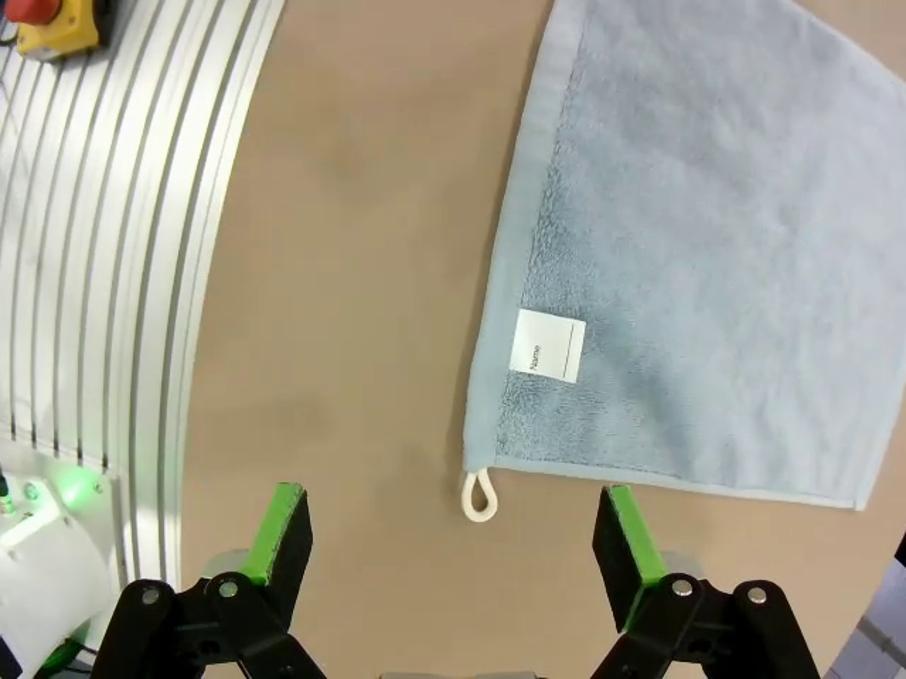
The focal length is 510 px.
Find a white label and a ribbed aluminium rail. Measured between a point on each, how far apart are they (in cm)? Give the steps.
White label: at (548, 347), depth ≈ 25.1 cm
Ribbed aluminium rail: at (115, 212), depth ≈ 33.9 cm
Offset across the image ≈ 33.9 cm
Depth offset = 33.9 - 25.1 = 8.8 cm
Total distance = √(offset across the image² + depth offset²) = √(33.9² + 8.8²) = 35.0 cm
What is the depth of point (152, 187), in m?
0.340
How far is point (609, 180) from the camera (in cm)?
24.0
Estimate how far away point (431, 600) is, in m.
0.271
